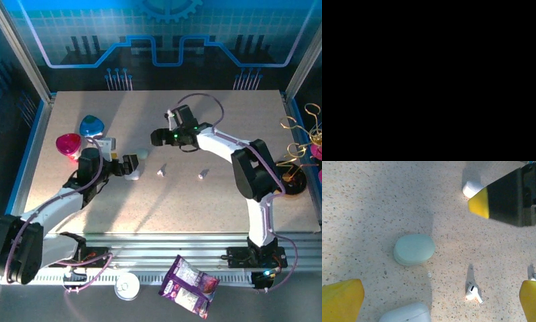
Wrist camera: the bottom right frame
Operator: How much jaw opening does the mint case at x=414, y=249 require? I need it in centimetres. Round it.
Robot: Around 6 centimetres
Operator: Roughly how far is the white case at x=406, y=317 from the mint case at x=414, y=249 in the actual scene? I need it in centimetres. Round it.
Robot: Around 8 centimetres
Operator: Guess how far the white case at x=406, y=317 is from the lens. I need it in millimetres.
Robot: Around 173 millimetres
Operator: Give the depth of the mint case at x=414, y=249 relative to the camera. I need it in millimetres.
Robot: Around 217 millimetres
